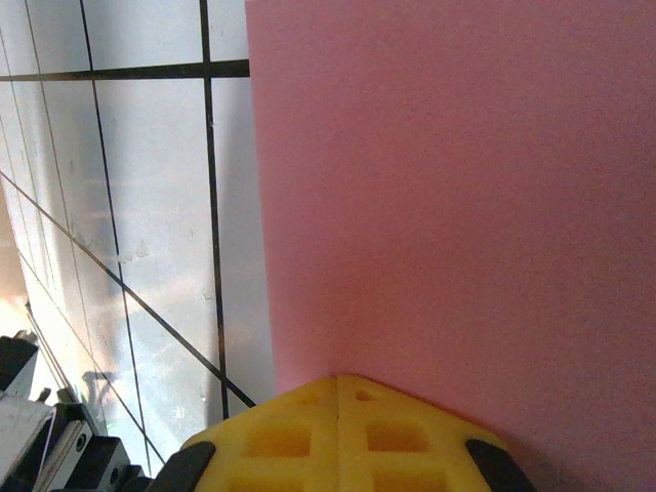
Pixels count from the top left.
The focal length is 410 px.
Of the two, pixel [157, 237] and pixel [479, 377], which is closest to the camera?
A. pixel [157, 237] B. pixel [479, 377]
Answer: B. pixel [479, 377]
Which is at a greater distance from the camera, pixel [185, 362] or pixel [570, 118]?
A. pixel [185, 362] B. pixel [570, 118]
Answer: A. pixel [185, 362]
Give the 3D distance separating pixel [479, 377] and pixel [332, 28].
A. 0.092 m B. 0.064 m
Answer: B. 0.064 m
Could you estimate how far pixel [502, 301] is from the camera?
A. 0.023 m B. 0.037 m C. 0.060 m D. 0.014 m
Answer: C. 0.060 m
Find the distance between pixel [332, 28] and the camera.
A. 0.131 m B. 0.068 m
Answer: B. 0.068 m
